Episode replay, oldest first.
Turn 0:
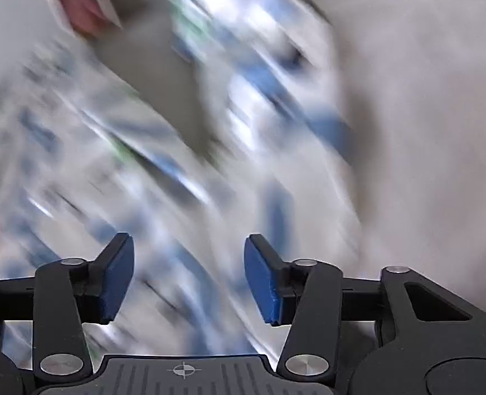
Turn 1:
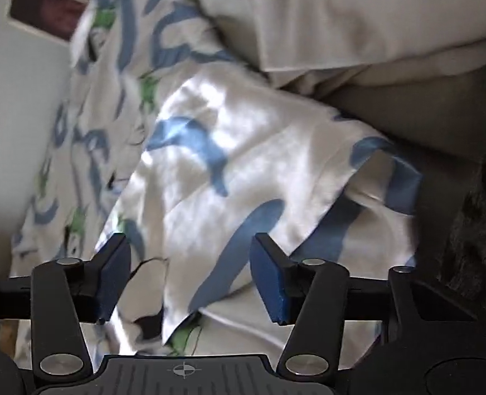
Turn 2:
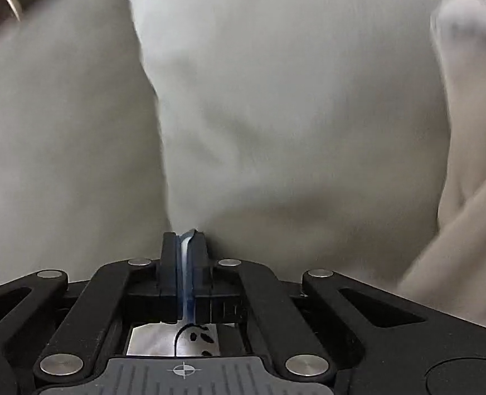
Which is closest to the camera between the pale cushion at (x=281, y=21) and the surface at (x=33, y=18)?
pale cushion at (x=281, y=21)
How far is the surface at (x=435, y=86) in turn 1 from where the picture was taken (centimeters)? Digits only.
15.2
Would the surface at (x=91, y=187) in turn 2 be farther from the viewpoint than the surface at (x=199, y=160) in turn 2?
Yes
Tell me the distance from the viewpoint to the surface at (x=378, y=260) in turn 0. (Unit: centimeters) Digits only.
24.6
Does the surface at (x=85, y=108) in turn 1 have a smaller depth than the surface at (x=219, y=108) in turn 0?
No
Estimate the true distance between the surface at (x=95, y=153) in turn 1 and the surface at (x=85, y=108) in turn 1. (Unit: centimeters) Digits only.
6.6
